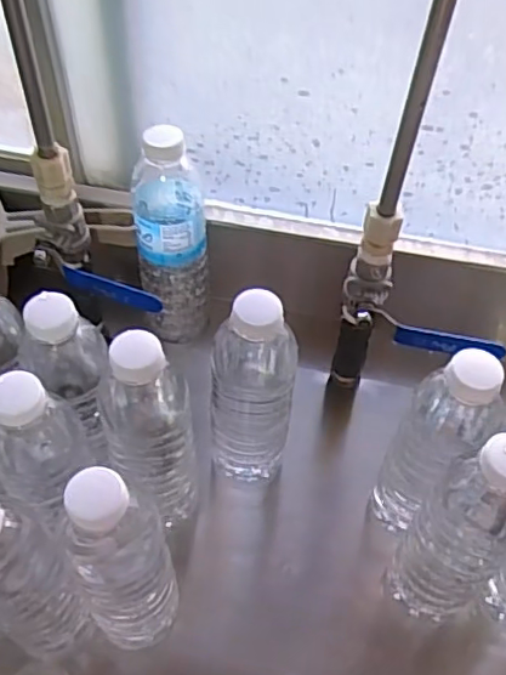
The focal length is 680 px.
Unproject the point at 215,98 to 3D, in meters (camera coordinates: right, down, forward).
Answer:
(-0.035, -0.222, 0.643)

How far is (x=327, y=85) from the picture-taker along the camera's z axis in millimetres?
602

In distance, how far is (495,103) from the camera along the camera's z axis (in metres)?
0.582

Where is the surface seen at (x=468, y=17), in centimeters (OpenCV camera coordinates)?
(16.8, -24.8, 53.9)

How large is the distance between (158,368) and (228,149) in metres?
0.344

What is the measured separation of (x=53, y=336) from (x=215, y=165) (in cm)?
33.9

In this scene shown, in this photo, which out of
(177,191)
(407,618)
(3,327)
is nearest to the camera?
(3,327)

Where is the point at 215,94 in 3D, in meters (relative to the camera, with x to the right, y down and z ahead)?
(-0.035, -0.225, 0.639)

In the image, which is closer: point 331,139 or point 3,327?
point 3,327

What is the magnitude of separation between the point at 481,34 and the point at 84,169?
0.414 m

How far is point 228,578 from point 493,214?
43.0cm

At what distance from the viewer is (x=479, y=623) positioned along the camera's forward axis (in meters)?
0.503

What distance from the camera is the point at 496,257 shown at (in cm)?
59.6

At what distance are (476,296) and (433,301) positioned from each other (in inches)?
1.96

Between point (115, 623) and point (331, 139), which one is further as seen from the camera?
point (331, 139)

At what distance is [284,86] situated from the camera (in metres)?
0.614

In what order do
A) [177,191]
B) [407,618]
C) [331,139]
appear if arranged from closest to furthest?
[407,618]
[177,191]
[331,139]

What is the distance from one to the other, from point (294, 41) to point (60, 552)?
453mm

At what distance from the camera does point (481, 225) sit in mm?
679

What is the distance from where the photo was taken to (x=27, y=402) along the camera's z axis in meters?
0.375

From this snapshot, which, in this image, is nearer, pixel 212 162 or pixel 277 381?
pixel 277 381

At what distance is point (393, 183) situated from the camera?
462mm

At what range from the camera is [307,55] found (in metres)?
0.588
